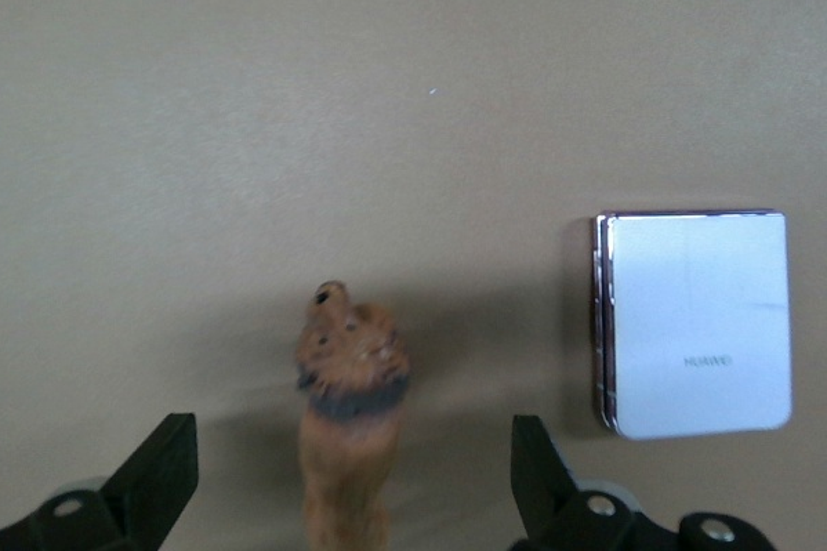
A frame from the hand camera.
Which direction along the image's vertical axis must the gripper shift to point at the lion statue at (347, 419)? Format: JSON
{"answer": "up"}
